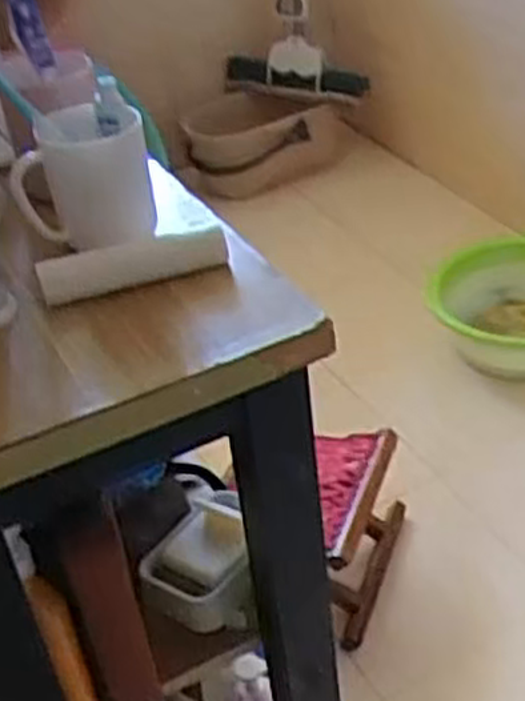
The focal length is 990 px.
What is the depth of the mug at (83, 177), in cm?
72.5
